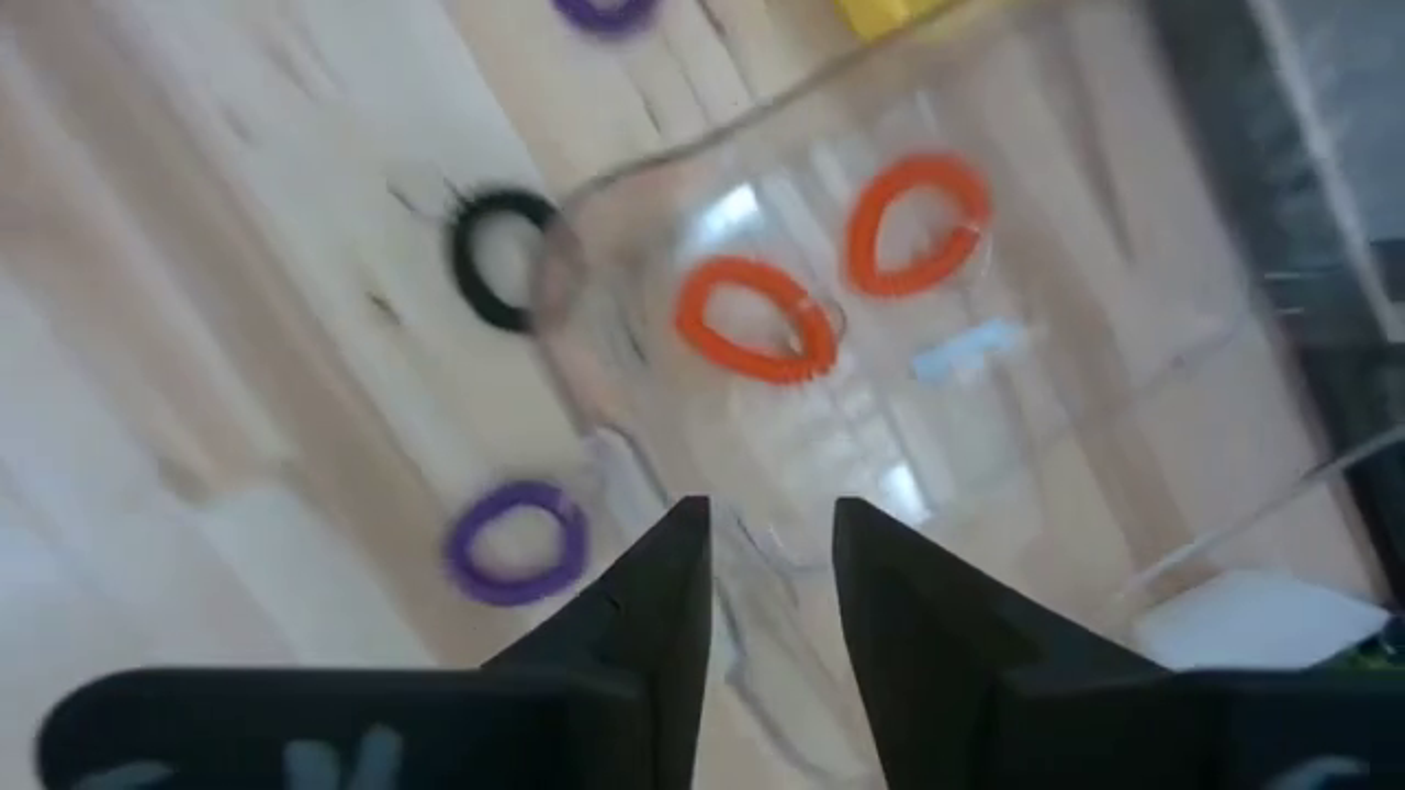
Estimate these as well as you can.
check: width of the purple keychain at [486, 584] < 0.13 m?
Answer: Yes.
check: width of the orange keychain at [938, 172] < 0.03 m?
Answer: No.
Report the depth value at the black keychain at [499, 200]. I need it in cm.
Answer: Roughly 25.0 cm.
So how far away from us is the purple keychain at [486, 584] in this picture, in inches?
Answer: Roughly 10.6 in.
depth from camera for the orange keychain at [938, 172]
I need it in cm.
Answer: Roughly 26.1 cm.
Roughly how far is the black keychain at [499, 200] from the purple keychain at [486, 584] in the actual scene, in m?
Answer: Roughly 0.142 m.
